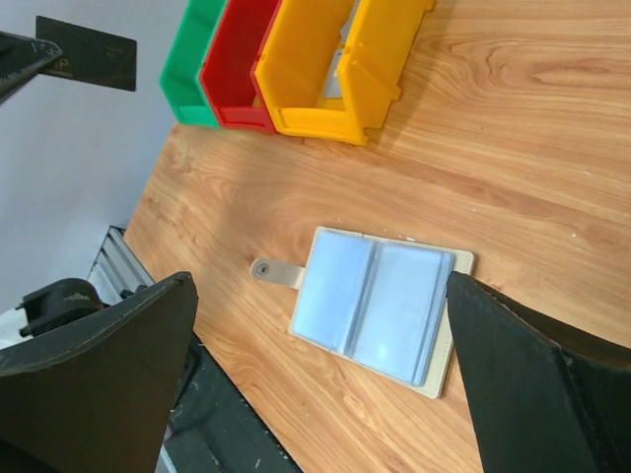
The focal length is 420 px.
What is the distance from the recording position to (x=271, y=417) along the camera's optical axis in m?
0.39

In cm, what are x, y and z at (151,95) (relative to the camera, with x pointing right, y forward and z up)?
(-27.5, 70.9, 23.8)

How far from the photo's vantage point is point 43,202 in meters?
0.68

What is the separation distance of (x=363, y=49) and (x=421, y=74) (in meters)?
0.07

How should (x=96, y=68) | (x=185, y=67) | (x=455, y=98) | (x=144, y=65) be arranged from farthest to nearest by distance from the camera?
(x=144, y=65) > (x=185, y=67) > (x=96, y=68) > (x=455, y=98)

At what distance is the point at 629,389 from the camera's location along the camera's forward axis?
0.197ft

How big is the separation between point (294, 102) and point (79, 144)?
0.43 meters

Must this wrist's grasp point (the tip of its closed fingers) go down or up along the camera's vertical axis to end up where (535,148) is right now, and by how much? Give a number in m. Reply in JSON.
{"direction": "up", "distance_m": 0.078}

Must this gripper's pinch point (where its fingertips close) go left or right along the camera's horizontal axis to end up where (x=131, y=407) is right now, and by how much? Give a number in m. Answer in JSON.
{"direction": "left", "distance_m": 0.040}

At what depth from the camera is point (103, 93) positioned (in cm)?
66.6

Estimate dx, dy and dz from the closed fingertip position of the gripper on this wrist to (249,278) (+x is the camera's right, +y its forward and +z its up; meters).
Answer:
(-0.067, 0.312, -0.028)

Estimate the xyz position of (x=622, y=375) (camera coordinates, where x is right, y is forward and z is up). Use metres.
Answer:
(0.046, 0.062, -0.021)

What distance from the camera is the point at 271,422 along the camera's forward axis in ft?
1.26

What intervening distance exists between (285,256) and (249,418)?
158mm

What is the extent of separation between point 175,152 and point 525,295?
1.841 ft

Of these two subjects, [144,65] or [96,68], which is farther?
[144,65]

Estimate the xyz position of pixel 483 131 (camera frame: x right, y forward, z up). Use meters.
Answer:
(0.127, 0.317, 0.079)

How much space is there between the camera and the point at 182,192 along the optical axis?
0.62m

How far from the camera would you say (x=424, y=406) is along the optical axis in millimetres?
293

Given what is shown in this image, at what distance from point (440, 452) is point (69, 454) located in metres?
0.26

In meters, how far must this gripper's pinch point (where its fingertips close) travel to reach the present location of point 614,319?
0.19

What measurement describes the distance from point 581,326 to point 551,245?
0.169 feet

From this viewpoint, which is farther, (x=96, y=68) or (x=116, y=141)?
(x=116, y=141)

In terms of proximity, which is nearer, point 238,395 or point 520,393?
point 520,393

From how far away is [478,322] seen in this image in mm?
118

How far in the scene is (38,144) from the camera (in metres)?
0.64

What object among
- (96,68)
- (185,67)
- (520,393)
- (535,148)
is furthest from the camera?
(185,67)
